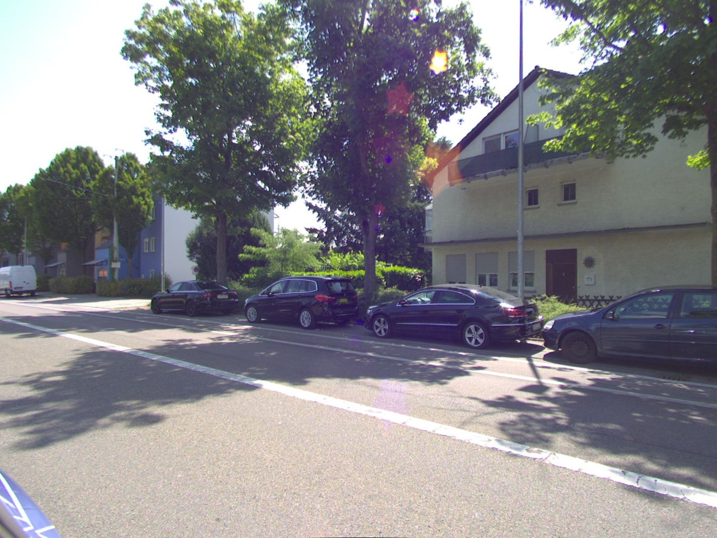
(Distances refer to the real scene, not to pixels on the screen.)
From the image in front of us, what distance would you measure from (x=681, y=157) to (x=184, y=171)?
2046 centimetres

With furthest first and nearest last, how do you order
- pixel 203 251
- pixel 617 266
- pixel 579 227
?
pixel 203 251, pixel 579 227, pixel 617 266

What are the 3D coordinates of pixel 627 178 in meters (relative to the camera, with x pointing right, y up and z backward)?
(10.06, 3.29, -16.56)

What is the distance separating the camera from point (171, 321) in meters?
16.7

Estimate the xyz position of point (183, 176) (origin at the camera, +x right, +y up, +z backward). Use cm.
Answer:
(-825, 427, -2126)

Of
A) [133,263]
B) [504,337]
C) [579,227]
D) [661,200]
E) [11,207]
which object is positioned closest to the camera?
[504,337]

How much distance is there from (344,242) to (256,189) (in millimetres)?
18679

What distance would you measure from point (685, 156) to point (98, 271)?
42.3m

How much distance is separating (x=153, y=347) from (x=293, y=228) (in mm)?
17288

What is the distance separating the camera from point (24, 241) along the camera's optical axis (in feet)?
182

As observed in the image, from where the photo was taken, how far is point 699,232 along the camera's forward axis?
1489 cm

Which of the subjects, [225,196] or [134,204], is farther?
[134,204]

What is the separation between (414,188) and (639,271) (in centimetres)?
887

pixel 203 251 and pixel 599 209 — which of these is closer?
pixel 599 209

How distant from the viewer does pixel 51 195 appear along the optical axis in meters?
39.3

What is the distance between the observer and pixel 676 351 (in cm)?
738

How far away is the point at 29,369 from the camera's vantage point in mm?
7114

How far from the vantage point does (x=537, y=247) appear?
1919 cm

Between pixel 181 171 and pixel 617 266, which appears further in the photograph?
pixel 181 171

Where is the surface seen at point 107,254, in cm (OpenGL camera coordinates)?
(-2143, 120, -3848)

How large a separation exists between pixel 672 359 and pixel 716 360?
0.57 m

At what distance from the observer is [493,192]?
68.6 feet

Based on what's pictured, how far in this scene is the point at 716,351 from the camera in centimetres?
701
